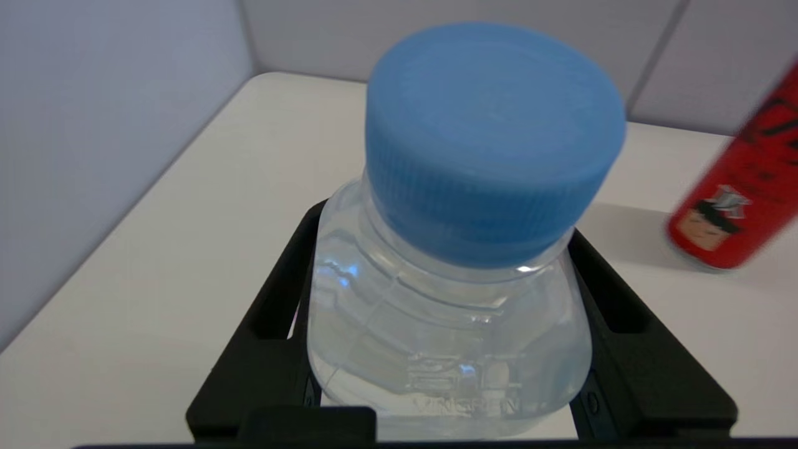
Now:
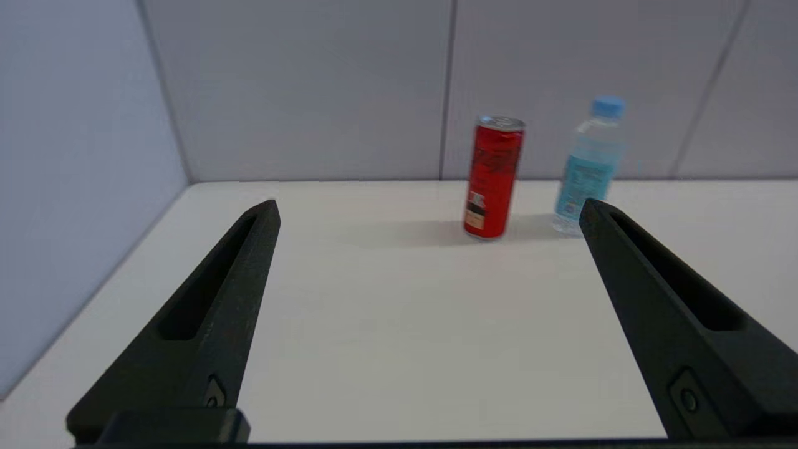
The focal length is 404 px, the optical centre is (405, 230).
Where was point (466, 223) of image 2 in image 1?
[676, 229]
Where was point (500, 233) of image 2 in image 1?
[738, 263]
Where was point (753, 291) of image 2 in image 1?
out of view
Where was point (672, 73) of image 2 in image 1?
out of view
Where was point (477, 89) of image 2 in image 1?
out of view
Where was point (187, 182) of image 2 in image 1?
[253, 69]
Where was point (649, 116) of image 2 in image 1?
out of view
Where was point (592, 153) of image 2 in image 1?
out of view
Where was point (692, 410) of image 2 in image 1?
on the gripper
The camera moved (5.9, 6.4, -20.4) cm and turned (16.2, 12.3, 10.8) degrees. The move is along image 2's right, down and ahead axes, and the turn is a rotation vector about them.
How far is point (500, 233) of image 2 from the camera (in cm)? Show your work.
Same point in image 1: (738, 263)
Lens distortion: small
Without the rotation = (738, 263) rotated by (-16.2, -12.3, -10.8) degrees = (633, 319)
Disparity in x = 633 - 500 = 133 px
Pixels from centre = 633 - 405 = 228 px
Depth = (focal length * move right - pixels from centre * move ahead) / disparity = (404 * 5.9 - 228 * (-20.4)) / 133 = (2383.6 - (-4651.2)) / 133 = 7034.8 / 133 = 52.9 cm
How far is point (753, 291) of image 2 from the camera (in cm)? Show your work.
Same point in image 1: out of view, so can't triangulate
Depth by eye: about 44.7 cm
